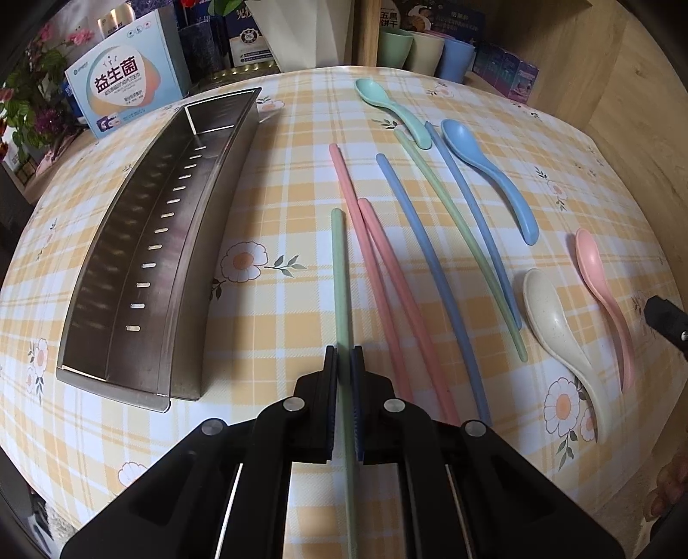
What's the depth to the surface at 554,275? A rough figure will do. 157 millimeters
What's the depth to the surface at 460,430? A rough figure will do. 60 millimeters
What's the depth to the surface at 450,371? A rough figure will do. 127 millimeters
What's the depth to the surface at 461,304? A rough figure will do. 145 millimeters
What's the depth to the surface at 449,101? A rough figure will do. 289 millimeters
